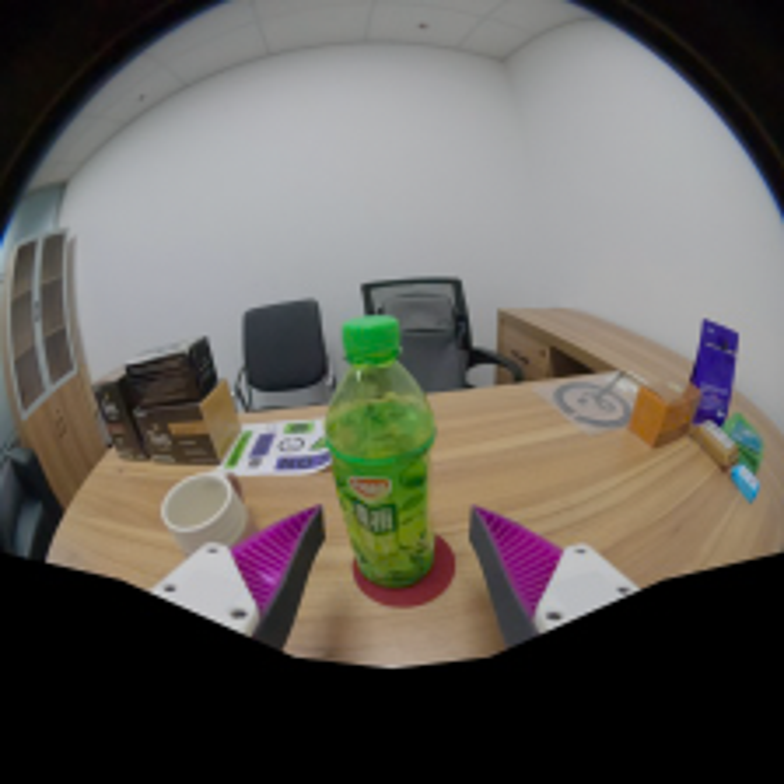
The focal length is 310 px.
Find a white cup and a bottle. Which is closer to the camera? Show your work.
White cup: pixel (204, 505), depth ≈ 23.8 cm
Bottle: pixel (383, 449), depth ≈ 15.2 cm
Comparison: 15.2 < 23.8
Closer: bottle
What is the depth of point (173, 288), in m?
1.340
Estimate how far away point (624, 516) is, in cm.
23.2
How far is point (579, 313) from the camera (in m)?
1.228
